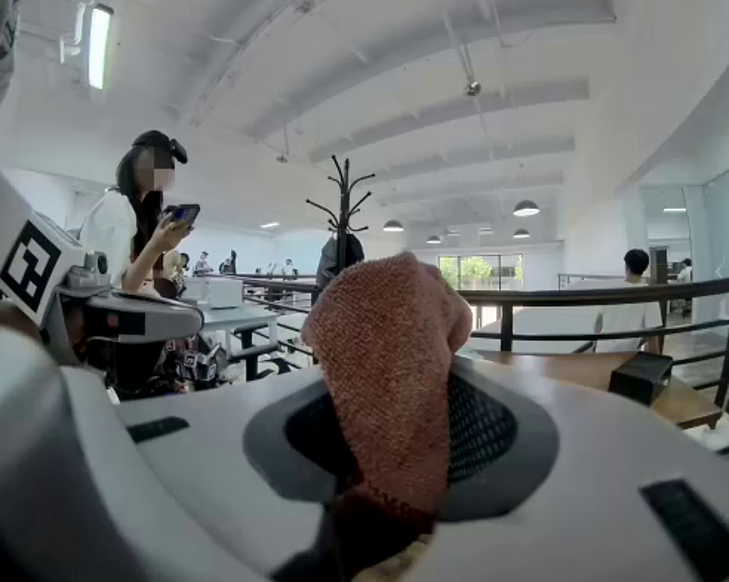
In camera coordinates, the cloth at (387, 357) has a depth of 74 mm.
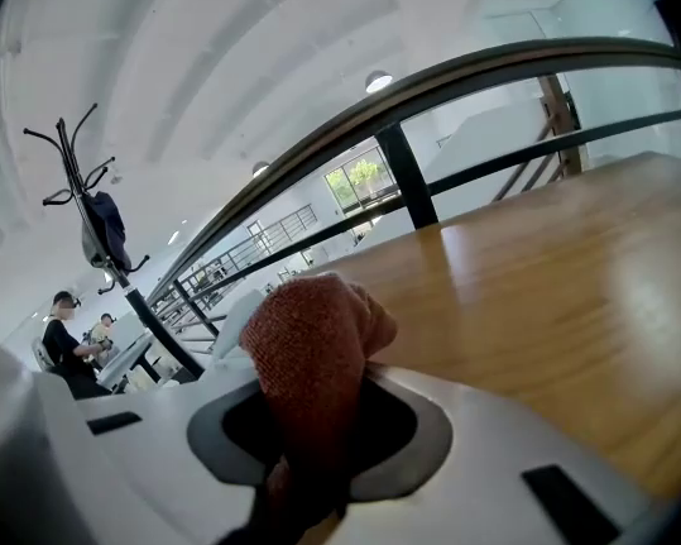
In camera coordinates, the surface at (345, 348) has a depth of 74 mm.
